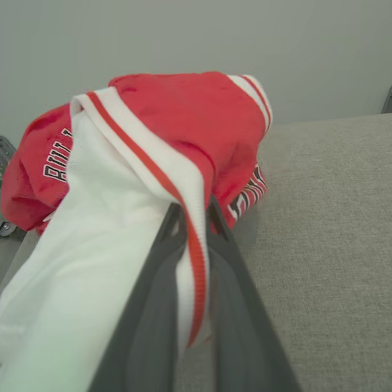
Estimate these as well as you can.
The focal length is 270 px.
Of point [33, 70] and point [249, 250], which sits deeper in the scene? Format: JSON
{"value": "point [33, 70]"}
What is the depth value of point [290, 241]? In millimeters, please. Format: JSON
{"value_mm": 208}
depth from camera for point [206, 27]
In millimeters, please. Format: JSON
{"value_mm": 420}
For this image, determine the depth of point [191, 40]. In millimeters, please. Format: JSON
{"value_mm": 435}
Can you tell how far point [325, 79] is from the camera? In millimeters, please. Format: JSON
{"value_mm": 486}
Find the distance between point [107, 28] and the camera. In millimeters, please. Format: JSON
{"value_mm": 416}
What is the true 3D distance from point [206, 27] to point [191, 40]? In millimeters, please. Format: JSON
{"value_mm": 31}
